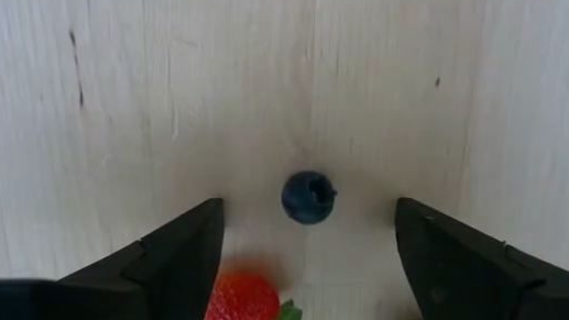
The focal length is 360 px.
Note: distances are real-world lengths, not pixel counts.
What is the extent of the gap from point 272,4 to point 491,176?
0.080 meters

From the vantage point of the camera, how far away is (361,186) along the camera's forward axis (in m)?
0.105

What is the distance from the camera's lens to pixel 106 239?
10.7cm

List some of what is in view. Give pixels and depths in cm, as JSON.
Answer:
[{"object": "dark berry", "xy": [308, 196], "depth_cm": 10.1}, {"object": "strawberry", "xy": [241, 311], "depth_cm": 10.2}]

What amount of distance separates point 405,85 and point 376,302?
6.8 cm

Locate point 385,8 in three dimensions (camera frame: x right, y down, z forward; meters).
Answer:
(0.027, -0.041, 0.095)

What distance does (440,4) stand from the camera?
9.5 centimetres

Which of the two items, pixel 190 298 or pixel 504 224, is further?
pixel 504 224

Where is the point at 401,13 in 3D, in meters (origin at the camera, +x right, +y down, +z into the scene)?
(0.031, -0.039, 0.095)

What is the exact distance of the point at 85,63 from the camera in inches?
3.76

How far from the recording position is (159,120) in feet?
0.326

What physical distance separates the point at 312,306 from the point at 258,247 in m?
0.026

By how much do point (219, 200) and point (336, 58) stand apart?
0.051 metres

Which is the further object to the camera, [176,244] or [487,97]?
[487,97]

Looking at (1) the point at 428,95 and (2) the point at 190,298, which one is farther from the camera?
(1) the point at 428,95

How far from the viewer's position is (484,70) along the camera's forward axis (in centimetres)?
9.9

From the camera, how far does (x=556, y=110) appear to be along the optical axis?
10.2cm

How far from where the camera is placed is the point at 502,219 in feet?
0.357
